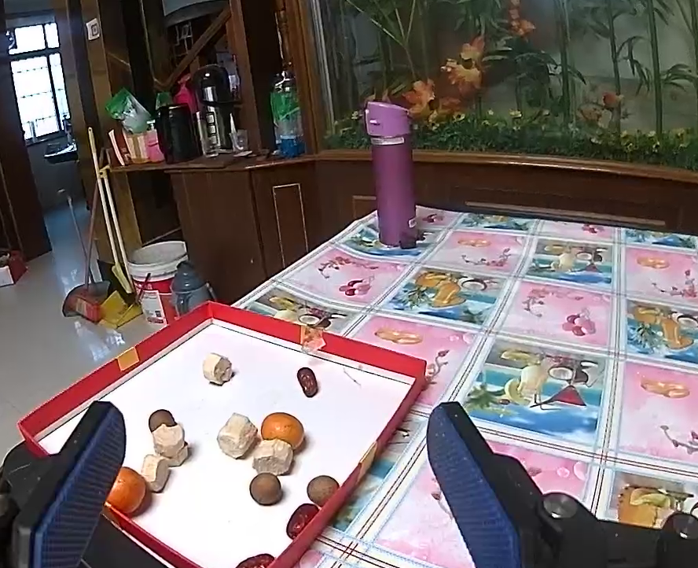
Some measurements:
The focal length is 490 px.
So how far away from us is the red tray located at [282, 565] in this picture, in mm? 249
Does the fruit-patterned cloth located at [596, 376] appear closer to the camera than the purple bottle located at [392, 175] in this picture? Yes
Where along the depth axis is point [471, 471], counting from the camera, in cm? 9
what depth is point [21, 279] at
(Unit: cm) 280
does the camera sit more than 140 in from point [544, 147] No
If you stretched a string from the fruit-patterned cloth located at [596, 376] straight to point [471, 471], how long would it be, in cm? 39
